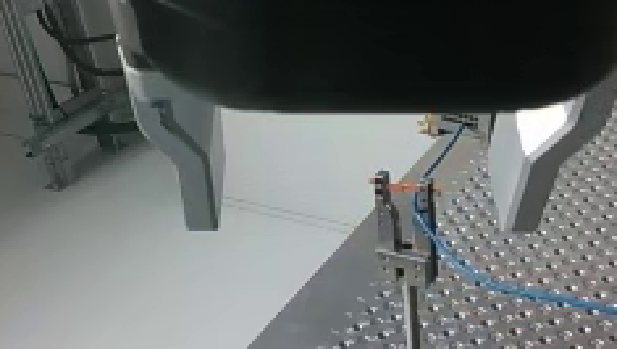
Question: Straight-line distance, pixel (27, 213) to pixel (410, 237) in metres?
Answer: That's roughly 1.88 m.

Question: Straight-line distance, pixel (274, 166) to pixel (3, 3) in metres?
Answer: That's roughly 0.81 m.

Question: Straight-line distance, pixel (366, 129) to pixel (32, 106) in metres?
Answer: That's roughly 0.98 m.

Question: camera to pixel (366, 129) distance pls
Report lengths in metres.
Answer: 1.69 m, roughly.

